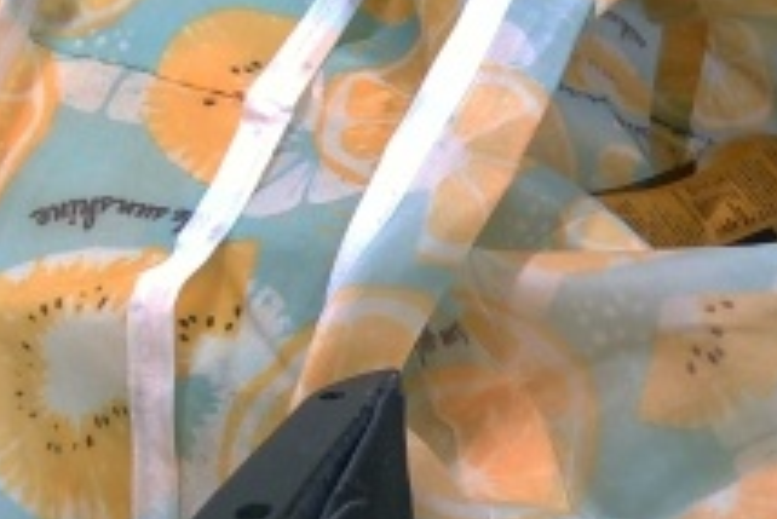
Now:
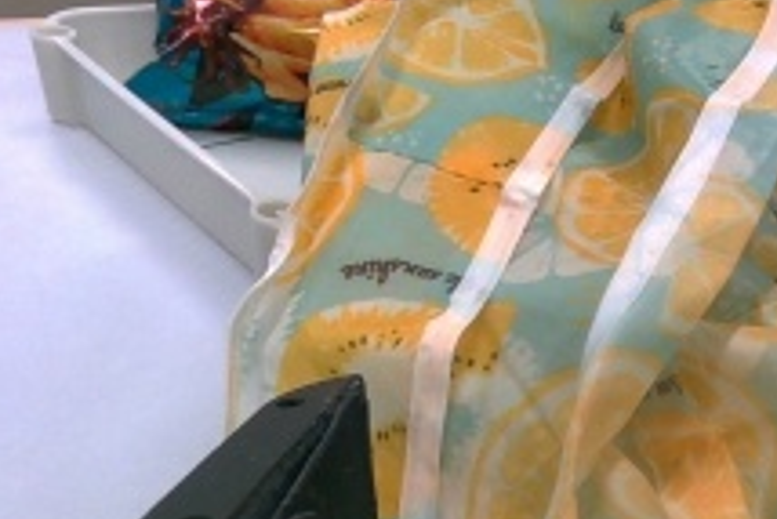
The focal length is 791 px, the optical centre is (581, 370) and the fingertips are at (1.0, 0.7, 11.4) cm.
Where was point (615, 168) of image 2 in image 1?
[390, 68]
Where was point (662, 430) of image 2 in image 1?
[454, 385]
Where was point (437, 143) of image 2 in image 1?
[155, 45]
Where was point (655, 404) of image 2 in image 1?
[441, 356]
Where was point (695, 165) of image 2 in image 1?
[464, 52]
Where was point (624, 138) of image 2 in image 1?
[402, 29]
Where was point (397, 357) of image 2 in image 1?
[104, 321]
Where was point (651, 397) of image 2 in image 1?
[433, 347]
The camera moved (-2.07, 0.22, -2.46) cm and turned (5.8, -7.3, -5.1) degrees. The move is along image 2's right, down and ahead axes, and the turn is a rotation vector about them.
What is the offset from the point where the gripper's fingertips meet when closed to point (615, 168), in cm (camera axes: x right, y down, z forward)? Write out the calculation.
In image 1: (390, 68)
Lens distortion: small
Corrected for the turn = (390, 68) rotated by (-5.8, 7.3, 5.1) degrees = (521, 151)
Parallax in x = 521 - 615 = -94 px
Pixels from centre = 521 - 581 = -60 px
Depth = (focal length × move right - pixels from centre × move ahead) / parallax = (791 × (-2.07) - (-60) × (-2.46)) / (-94) = (-1637.37 - 147.6) / (-94) = -1784.97 / (-94) = 19.0 cm
Right of the camera = (x - centre x) × depth / focal length = (615 - 581) × 19.0 / 791 = 0.8 cm
Down from the camera = (y - centre y) × depth / focal length = (168 - 370) × 19.0 / 791 = -4.9 cm
From the fingertips = (right, down, depth) - fingertips = (0.8, -4.9, 19.0) - (1.0, 0.7, 11.4) = (-0.2, -5.6, 7.6) cm
If I closed now, would that point be between the fingertips? no
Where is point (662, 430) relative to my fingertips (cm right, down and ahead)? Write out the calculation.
In image 1: (454, 385)
Lens distortion: small
Corrected for the turn = (454, 385) rotated by (-5.8, 7.3, 5.1) degrees = (551, 458)
Parallax in x = 551 - 662 = -111 px
Pixels from centre = 551 - 581 = -30 px
Depth = (focal length × move right - pixels from centre × move ahead) / parallax = (791 × (-2.07) - (-30) × (-2.46)) / (-111) = (-1637.37 - 73.8) / (-111) = -1711.17 / (-111) = 15.4 cm
Right of the camera = (x - centre x) × depth / focal length = (662 - 581) × 15.4 / 791 = 1.6 cm
Down from the camera = (y - centre y) × depth / focal length = (430 - 370) × 15.4 / 791 = 1.2 cm
From the fingertips = (right, down, depth) - fingertips = (1.6, 1.2, 15.4) - (1.0, 0.7, 11.4) = (0.6, 0.5, 4.0) cm
If I closed now, would that point be between the fingertips? no
